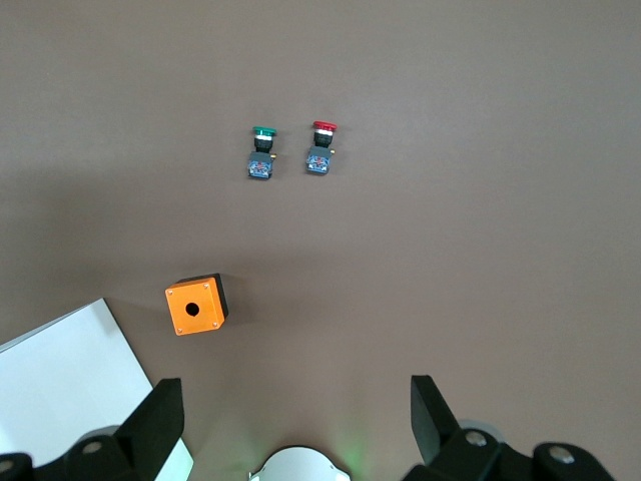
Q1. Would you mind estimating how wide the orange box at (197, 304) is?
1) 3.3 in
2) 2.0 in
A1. 1

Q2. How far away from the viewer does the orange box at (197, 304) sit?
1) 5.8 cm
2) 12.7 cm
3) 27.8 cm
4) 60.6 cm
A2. 4

